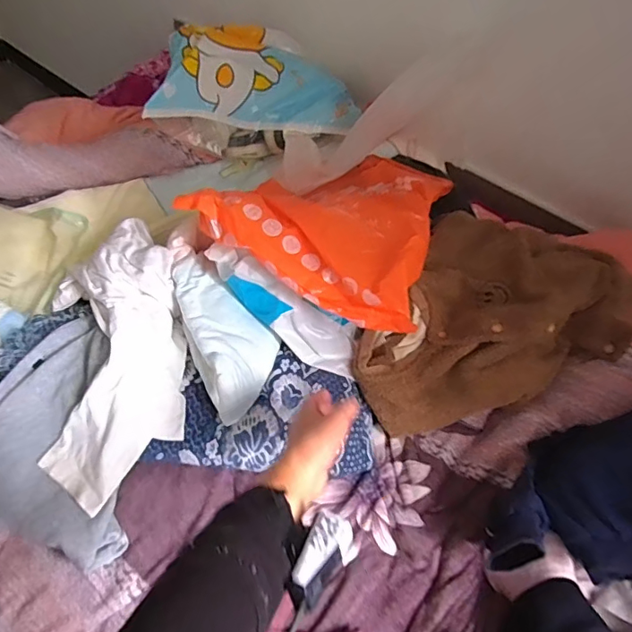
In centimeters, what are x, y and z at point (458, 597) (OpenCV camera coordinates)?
(17.5, 34.5, 62.4)

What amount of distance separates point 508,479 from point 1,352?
2.410 feet

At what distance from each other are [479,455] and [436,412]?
3.28 inches

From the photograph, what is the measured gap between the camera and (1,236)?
2.864 ft

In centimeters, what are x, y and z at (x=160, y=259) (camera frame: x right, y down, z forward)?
(-23.2, -8.5, 75.8)

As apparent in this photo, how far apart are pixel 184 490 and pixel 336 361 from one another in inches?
10.99

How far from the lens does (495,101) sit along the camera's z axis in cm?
91.4

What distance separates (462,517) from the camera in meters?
0.69

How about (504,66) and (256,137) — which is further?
(256,137)

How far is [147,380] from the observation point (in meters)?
0.67

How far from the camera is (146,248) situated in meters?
0.77

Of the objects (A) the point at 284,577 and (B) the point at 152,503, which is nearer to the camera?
(A) the point at 284,577

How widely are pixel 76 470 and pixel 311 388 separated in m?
0.32

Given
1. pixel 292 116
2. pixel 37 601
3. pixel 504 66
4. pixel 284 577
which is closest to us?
pixel 284 577

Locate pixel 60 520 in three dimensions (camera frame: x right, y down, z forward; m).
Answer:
(-0.303, 0.243, 0.604)

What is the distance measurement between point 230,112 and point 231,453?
0.65 m

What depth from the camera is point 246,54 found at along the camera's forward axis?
928 mm

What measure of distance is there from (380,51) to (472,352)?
814mm

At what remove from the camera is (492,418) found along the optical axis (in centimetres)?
76.1

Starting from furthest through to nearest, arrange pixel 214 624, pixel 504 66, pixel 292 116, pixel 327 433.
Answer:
pixel 292 116, pixel 504 66, pixel 327 433, pixel 214 624

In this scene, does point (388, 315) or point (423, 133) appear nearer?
point (388, 315)

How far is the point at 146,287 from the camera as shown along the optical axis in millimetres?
747

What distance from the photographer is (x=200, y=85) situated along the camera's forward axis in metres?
0.93
